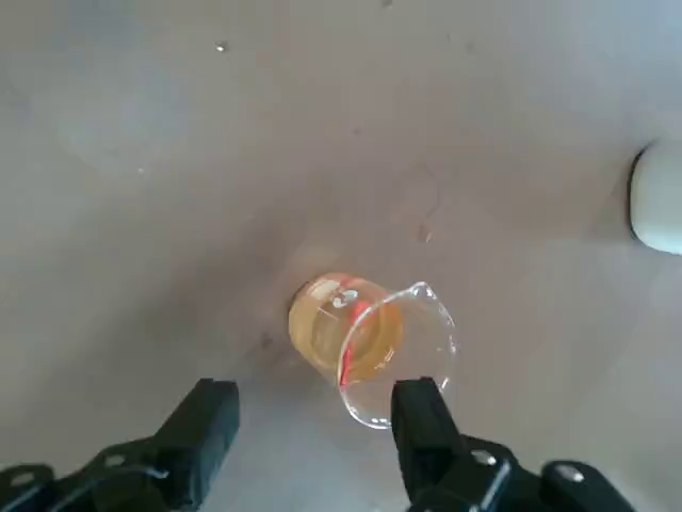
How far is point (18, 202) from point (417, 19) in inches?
11.28

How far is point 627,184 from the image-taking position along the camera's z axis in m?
0.440

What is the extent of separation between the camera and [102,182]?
0.235 metres

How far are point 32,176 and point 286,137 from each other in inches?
5.74

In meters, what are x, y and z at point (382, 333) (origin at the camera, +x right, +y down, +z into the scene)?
(0.026, 0.051, 0.289)

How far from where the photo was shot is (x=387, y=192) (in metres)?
0.316

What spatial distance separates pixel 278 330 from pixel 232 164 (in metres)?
0.118

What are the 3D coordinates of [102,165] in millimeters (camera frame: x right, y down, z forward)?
(-138, -54, 234)

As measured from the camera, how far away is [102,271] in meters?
0.241

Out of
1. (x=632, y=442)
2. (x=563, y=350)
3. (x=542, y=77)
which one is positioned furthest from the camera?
(x=632, y=442)

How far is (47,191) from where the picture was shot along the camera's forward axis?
0.225m

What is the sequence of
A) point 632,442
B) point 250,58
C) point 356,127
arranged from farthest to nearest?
point 632,442 → point 356,127 → point 250,58

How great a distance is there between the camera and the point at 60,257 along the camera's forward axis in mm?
231

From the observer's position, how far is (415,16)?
0.304 m

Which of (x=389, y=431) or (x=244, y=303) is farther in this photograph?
(x=389, y=431)

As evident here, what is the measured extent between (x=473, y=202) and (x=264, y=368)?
0.218m

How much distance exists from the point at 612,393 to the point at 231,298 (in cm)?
46.5

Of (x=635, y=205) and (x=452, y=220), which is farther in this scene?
(x=635, y=205)

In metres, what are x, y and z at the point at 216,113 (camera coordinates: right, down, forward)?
(-0.079, -0.091, 0.256)

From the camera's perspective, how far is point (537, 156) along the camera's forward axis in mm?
378

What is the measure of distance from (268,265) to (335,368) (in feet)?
0.292

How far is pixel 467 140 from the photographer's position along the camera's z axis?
0.341 meters

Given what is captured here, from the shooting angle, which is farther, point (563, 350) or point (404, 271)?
point (563, 350)
